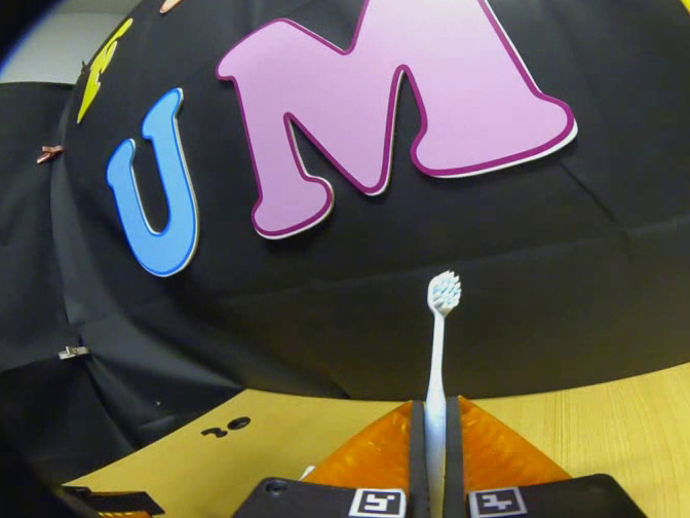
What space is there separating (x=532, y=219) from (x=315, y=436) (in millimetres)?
430

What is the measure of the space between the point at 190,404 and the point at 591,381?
33.73 inches

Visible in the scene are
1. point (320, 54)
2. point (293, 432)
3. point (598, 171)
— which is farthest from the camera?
point (293, 432)

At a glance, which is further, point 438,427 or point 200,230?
point 200,230

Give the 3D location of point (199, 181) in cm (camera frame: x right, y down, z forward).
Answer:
(-20.8, -11.7, 41.6)

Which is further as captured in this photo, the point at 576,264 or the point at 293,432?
the point at 293,432

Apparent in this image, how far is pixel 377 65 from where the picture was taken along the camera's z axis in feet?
0.86

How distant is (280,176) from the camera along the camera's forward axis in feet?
1.14

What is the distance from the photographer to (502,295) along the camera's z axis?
0.951ft

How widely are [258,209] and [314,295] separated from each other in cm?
13.5

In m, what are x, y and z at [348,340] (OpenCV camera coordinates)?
(0.001, 0.119, 0.414)

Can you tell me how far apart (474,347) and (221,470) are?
0.42 m

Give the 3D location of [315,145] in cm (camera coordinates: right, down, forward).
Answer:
(-3.5, -12.8, 31.6)

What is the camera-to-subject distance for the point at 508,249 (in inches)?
10.55

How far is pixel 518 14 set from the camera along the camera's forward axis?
184 millimetres

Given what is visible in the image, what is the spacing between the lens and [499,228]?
0.27 m

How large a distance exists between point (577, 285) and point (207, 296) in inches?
20.50

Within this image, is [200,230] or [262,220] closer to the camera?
[262,220]

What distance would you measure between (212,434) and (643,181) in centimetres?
73.6

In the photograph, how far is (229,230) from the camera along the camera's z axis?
1.377 ft

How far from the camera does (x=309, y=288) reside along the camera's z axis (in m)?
0.40

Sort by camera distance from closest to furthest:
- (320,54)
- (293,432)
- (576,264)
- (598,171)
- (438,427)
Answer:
(438,427), (598,171), (576,264), (320,54), (293,432)

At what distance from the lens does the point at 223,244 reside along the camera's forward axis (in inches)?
17.18
